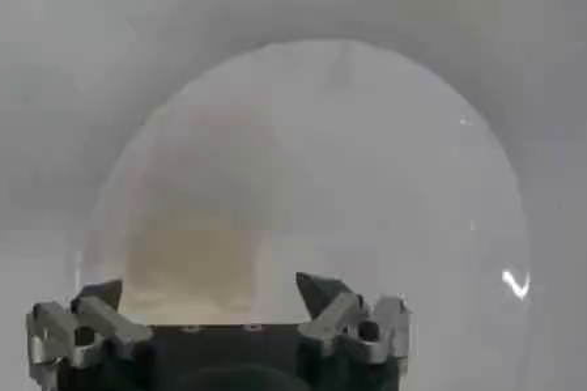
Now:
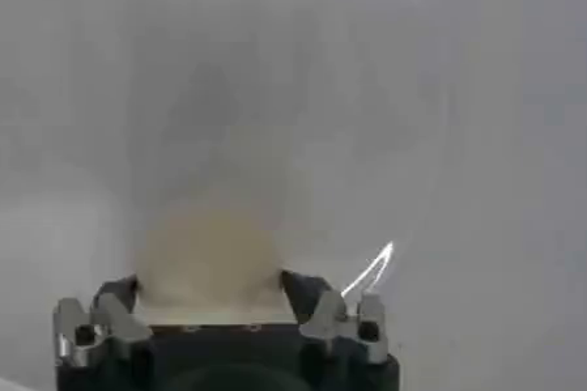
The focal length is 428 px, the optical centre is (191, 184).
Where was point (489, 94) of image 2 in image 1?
[557, 306]
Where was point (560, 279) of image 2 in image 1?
out of view
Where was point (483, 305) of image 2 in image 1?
out of view
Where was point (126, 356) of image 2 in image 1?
on the gripper
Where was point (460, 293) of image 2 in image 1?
out of view
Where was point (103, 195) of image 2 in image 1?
hidden
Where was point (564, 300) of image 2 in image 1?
out of view
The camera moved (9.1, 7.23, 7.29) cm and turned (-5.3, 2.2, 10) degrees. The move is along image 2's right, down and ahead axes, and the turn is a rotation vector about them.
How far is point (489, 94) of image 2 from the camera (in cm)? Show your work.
Match in image 1: (557, 306)
Lens distortion: too large to triangulate
Depth ~ 27.5 cm
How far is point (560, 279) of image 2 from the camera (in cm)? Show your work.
Match in image 1: out of view, so can't triangulate
Depth ~ 31.4 cm
